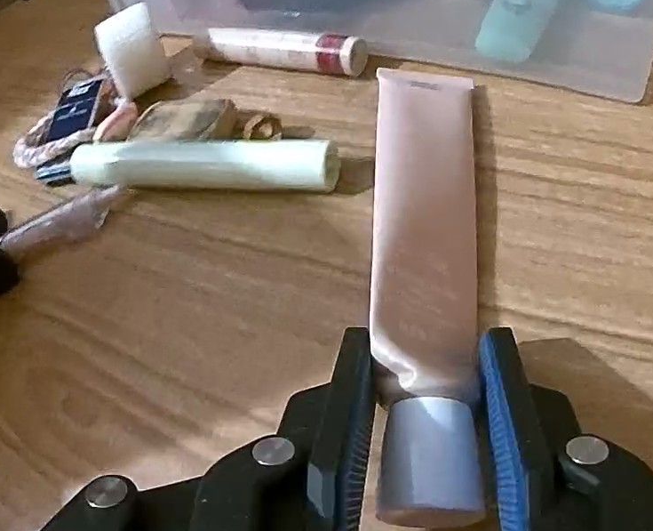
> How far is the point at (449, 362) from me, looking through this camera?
0.115 m
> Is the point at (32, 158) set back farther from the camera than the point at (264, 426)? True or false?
True
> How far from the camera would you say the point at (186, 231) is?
0.179 m
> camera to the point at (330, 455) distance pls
0.082 m
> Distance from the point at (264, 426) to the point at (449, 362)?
0.051 m
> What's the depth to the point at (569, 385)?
0.119 m
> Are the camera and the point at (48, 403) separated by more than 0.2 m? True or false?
False
